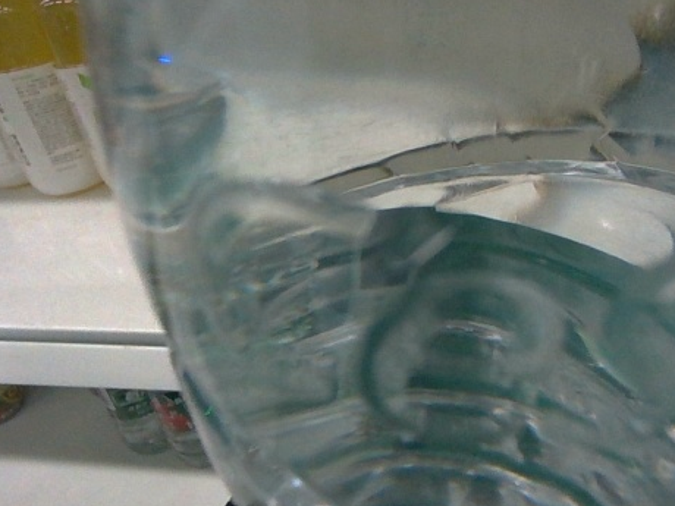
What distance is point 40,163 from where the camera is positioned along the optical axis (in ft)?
1.509

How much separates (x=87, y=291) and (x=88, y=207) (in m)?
0.117

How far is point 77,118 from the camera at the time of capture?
0.442m

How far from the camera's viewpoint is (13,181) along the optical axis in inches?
19.97

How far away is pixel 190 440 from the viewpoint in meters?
0.584

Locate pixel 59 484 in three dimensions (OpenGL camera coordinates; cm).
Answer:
(-28.1, -23.6, -62.6)

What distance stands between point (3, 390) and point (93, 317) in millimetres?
452

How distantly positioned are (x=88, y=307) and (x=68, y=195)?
169 mm

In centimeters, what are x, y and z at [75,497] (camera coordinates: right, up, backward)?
(-25.8, -24.3, -61.0)

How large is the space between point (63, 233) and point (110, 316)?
0.124 metres

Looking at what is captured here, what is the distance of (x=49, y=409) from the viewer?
717 millimetres

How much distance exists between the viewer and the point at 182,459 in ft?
2.012

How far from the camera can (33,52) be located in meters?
0.422

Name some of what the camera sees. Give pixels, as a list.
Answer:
- clear ribbed water bottle (473,248)

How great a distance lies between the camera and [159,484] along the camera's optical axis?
60.0 centimetres
